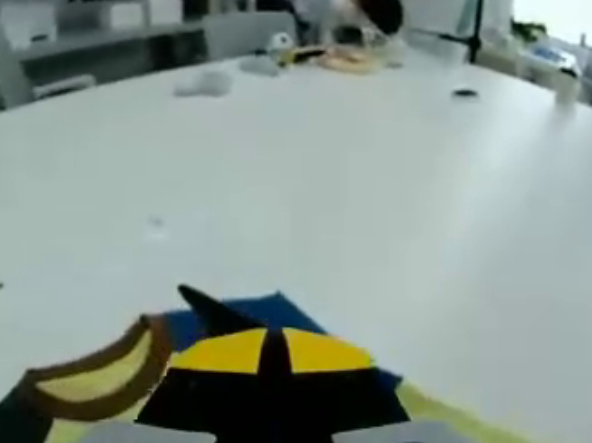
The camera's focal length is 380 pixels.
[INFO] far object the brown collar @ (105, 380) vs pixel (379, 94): Pixel (379, 94)
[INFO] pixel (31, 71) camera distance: 1857 mm
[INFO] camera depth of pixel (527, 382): 289 mm
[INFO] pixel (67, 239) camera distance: 385 mm
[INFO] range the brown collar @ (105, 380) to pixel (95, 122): 560 mm
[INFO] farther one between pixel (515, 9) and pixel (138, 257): Pixel (515, 9)
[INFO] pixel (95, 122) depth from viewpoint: 652 mm
